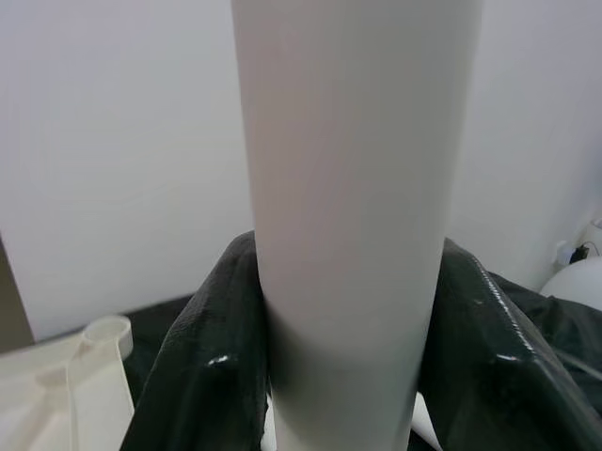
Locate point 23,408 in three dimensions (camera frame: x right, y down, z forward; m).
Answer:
(-0.328, 0.217, 0.446)

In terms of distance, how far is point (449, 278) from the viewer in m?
0.066

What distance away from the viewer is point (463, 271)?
67mm

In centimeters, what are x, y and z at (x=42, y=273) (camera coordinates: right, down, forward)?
(-30.7, 5.8, 44.6)

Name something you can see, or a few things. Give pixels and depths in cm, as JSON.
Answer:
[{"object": "white table leg", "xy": [349, 189], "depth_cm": 5.4}]

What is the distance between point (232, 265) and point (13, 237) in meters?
0.472

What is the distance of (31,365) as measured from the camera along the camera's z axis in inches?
17.67

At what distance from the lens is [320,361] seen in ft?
0.211

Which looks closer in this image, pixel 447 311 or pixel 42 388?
pixel 447 311

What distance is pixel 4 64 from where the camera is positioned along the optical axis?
389mm

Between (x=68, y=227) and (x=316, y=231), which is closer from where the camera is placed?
(x=316, y=231)

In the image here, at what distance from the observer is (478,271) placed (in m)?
0.067

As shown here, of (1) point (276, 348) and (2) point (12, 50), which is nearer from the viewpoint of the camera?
(1) point (276, 348)

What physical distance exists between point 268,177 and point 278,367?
0.037 m

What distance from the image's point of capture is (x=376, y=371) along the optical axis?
65 millimetres

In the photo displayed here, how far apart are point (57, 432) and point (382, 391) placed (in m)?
0.496

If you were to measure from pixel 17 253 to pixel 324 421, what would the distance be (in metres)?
0.486

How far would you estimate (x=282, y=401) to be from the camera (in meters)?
0.076
